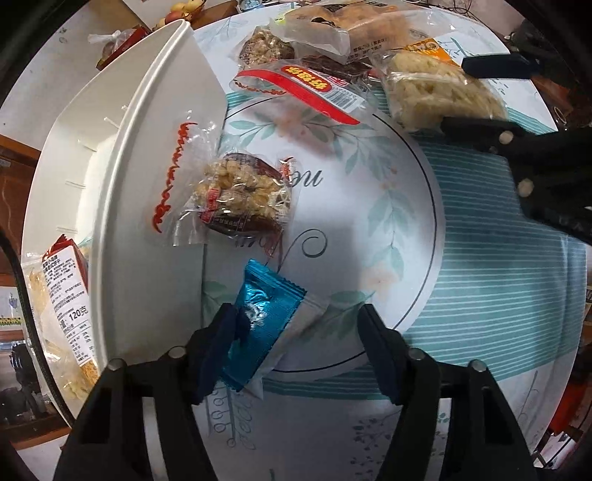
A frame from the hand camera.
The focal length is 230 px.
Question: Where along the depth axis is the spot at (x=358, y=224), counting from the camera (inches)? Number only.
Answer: 5.1

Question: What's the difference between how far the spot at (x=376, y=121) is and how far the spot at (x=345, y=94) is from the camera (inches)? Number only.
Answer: 1.1

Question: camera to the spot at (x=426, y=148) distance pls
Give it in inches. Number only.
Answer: 4.9

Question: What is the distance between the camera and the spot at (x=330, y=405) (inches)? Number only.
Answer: 4.8

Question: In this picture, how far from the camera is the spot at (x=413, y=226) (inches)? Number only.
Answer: 4.8

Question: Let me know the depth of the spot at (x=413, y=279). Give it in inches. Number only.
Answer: 4.7

